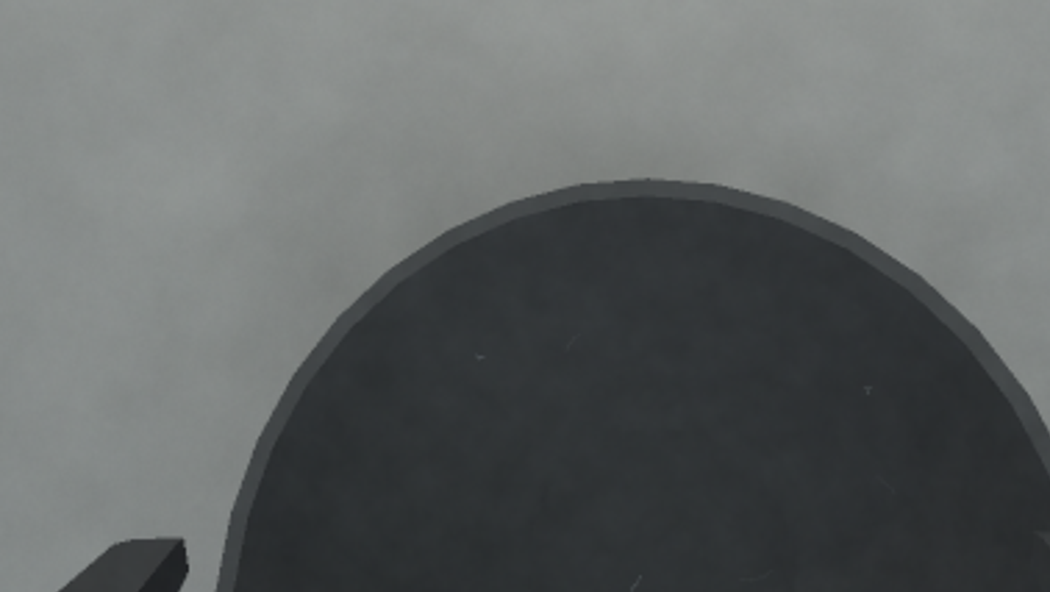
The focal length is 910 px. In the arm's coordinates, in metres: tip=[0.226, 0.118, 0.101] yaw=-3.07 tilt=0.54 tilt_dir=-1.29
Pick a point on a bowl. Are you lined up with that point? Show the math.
Bowl: pixel (648, 493)
Going straight down, the gripper lands at: (666, 487)
Error right in the picture ≈ -0.003 m
Error up in the picture ≈ -0.002 m
Picture right, in the arm's axes = (cos(yaw), sin(yaw)) = (cos(-3.07), sin(-3.07)) = (-0.997, -0.072)
Picture up, in the arm's axes = (-sin(yaw), cos(yaw)) = (0.072, -0.997)
Move = error right × picture right + error up × picture up = -0.003 × (-0.997, -0.072) + (-0.002) × (0.072, -0.997) = (0.003, 0.002) m
Target = tip + move = (0.226, 0.118) + (0.003, 0.002) = (0.229, 0.120) m
Length of the move = √(0.003² + 0.002²) = 0.004 m
Lined up (within 0.02 m)? 0.004 < 0.02, so yes
